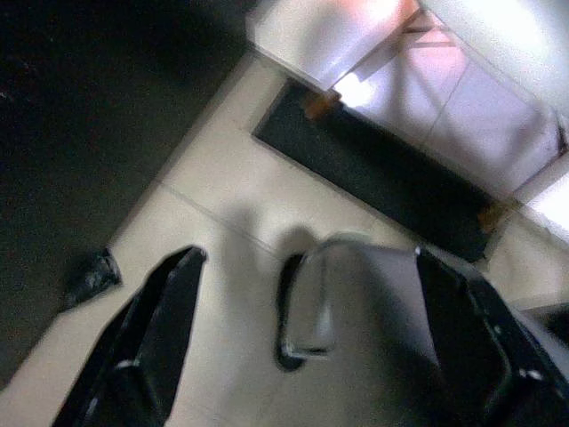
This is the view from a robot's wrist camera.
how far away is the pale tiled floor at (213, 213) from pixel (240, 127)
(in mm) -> ~158 mm
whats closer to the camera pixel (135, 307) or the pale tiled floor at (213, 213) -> pixel (135, 307)
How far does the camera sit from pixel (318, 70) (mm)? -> ~621 mm
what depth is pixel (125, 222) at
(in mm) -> ~587 mm
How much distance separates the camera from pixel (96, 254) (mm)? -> ~558 mm
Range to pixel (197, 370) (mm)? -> ~580 mm
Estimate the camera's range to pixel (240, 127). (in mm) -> ~634 mm
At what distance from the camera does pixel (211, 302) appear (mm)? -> ~594 mm
